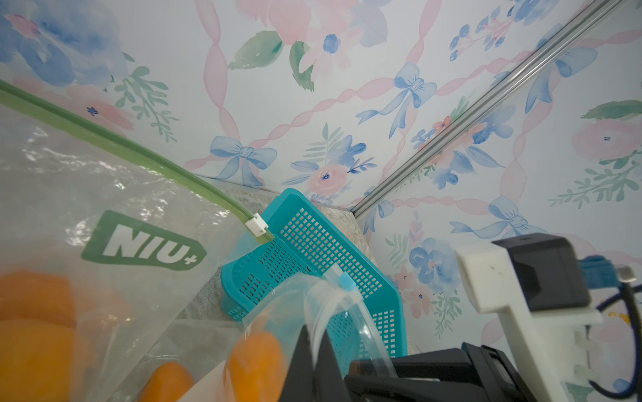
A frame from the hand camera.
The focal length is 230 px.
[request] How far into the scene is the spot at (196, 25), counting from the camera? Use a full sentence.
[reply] The distance from the camera to the spot at (196, 25) is 0.301 metres.
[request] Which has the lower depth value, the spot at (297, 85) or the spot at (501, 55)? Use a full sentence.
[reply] Checking the spot at (297, 85) against the spot at (501, 55), the one with less depth is the spot at (297, 85).
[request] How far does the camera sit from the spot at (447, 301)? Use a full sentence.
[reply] From the viewpoint of this photo, the spot at (447, 301) is 0.650 metres away.
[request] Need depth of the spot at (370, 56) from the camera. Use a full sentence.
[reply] From the viewpoint of this photo, the spot at (370, 56) is 0.434 metres away.
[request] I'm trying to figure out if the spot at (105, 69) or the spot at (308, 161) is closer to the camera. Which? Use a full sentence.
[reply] For the spot at (105, 69) versus the spot at (308, 161), closer to the camera is the spot at (105, 69).
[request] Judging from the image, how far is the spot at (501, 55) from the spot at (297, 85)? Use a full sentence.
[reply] The distance separating the spot at (501, 55) and the spot at (297, 85) is roughly 0.501 metres.
